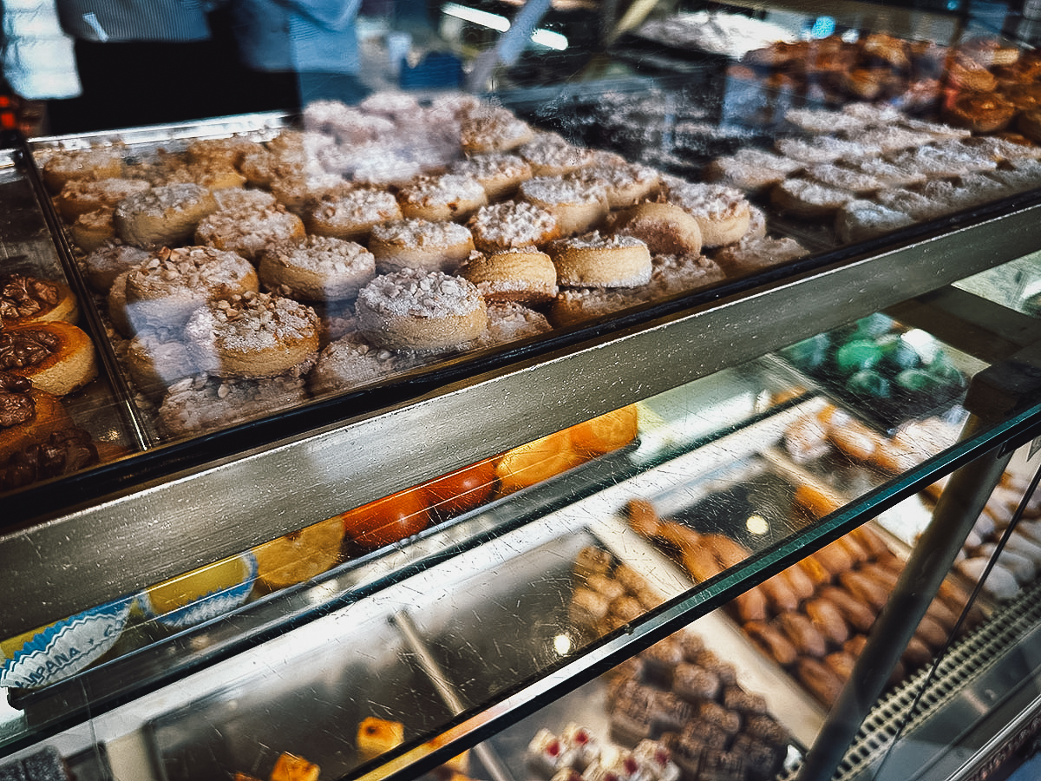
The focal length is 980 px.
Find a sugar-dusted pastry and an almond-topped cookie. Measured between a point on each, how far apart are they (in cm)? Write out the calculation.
Sugar-dusted pastry: pixel (180, 285), depth ≈ 44.8 cm
Almond-topped cookie: pixel (252, 335), depth ≈ 41.4 cm
Offset in the image plane ≈ 4.9 cm
Depth offset = 44.8 − 41.4 = 3.4 cm
Total distance = √(offset in the image plane² + depth offset²) = √(4.9² + 3.4²) = 6.0 cm
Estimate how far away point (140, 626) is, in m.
0.387
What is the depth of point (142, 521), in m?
0.318
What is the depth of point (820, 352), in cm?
57.7
